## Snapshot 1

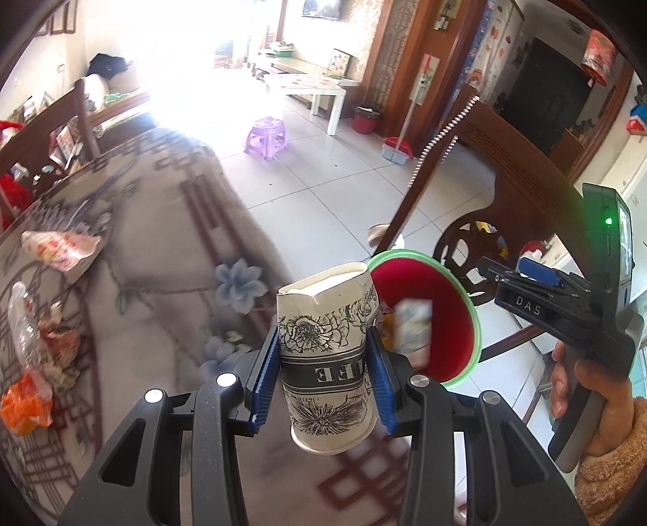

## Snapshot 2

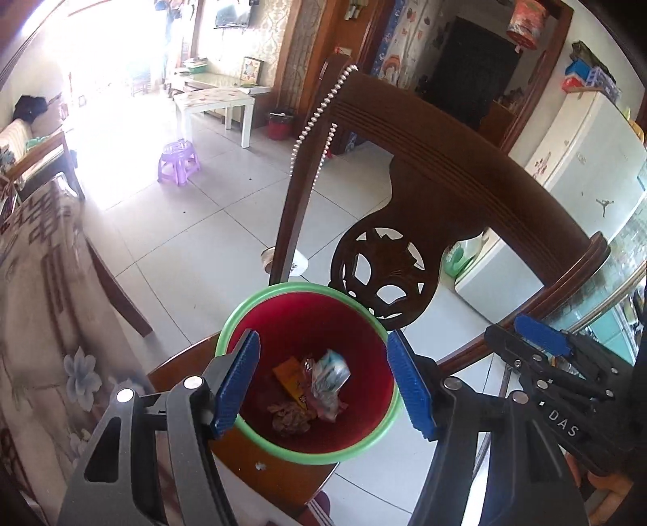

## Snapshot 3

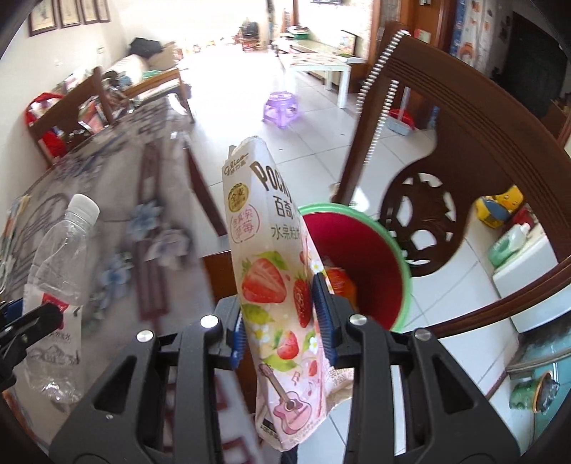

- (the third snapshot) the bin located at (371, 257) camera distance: 0.37 metres
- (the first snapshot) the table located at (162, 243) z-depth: 0.27 metres
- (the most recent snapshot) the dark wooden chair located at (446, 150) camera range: 0.22 metres
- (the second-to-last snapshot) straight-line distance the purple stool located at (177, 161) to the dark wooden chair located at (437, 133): 1.60 metres
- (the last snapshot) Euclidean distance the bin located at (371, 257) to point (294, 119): 1.62 metres
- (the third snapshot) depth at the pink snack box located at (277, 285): 0.09 metres
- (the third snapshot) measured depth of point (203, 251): 1.06 metres
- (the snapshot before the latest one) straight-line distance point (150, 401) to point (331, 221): 1.46 metres
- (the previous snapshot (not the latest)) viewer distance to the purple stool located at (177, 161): 1.29 metres
